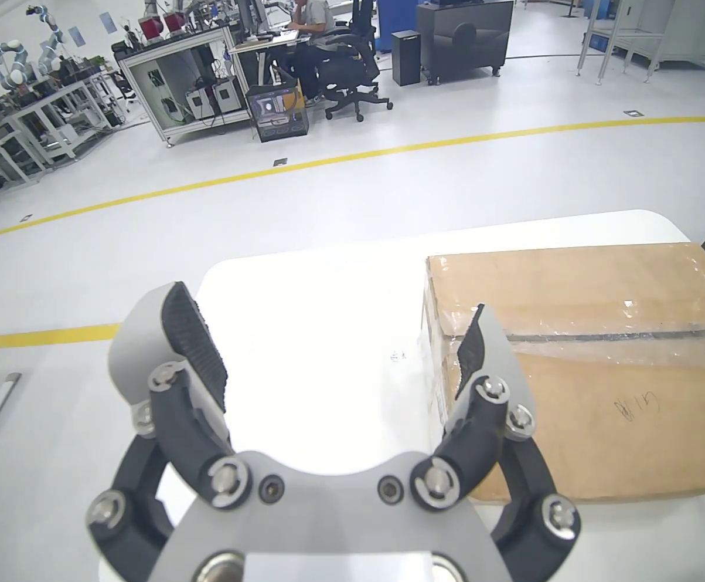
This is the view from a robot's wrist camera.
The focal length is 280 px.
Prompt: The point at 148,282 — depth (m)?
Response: approximately 1.55 meters

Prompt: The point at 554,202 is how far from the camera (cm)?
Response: approximately 158 centimeters

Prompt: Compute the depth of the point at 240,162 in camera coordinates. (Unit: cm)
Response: approximately 243 centimeters

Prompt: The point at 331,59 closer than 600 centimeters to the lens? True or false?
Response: true

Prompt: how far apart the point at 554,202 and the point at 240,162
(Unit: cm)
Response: approximately 239 centimeters

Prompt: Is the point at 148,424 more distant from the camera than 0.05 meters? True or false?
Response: true

